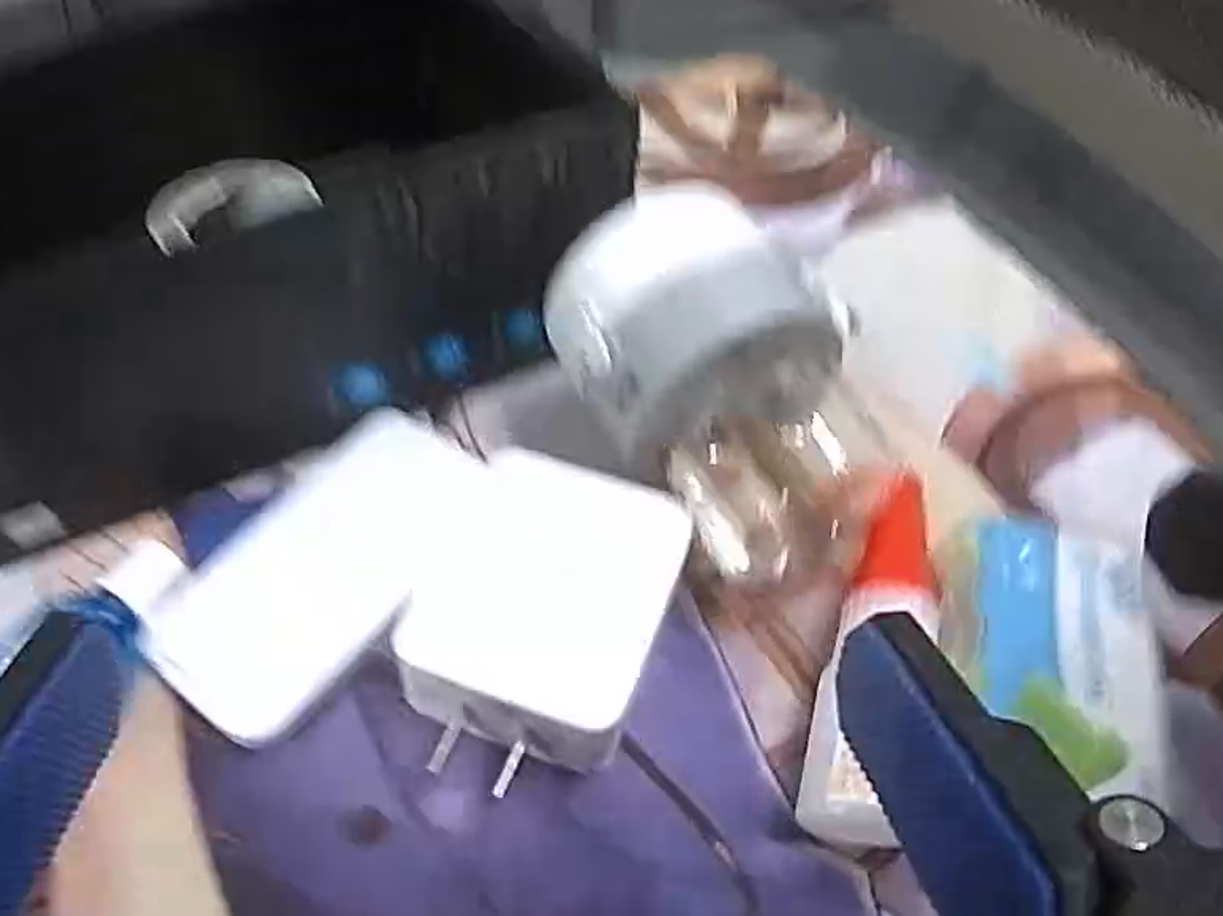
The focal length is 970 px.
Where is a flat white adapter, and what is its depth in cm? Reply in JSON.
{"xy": [301, 613], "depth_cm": 19.3}
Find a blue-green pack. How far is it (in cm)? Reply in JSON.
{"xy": [1067, 645], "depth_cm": 16.5}
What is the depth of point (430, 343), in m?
0.227
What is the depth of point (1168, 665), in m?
0.176
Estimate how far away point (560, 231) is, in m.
0.224
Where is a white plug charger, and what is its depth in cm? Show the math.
Location: (545, 613)
Opposite edges: (420, 584), (642, 666)
Apparent span = sqrt((642 - 420)^2 + (666 - 584)^2) = 237 px
Physical span ≈ 4.4 cm
Depth = focal length * physical span / apparent span = 970 * 4.4 / 237 = 18.0 cm
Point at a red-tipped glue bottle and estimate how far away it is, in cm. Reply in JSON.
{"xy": [890, 555], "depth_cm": 18.6}
